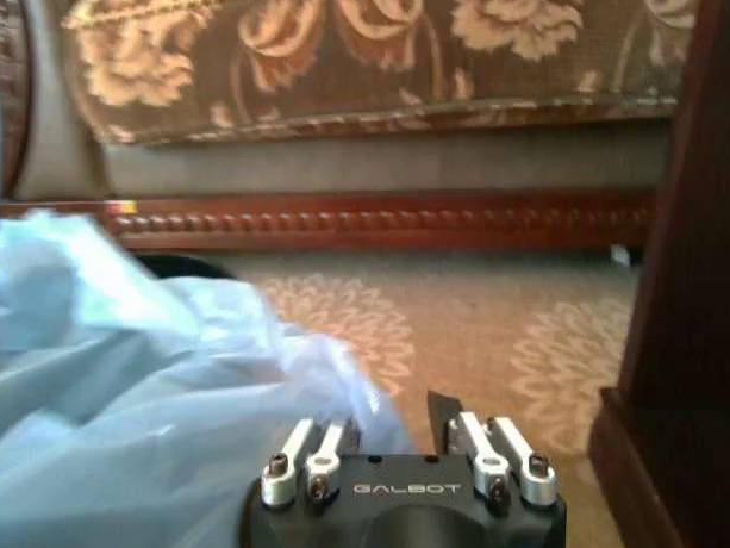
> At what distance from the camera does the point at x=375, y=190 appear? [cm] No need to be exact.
Seen from the camera, the point at x=375, y=190 lies at a depth of 75 cm.
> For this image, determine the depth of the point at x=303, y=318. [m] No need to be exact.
The distance between the lens and the point at x=303, y=318 is 0.74 m.
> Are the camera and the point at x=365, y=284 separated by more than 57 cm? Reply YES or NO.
YES
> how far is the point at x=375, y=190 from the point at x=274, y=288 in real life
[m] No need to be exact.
The real-world distance between the point at x=274, y=288 and the point at x=375, y=190 is approximately 0.27 m.
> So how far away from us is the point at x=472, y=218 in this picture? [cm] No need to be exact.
The depth of the point at x=472, y=218 is 73 cm.
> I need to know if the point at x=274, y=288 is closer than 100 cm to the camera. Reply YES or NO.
YES
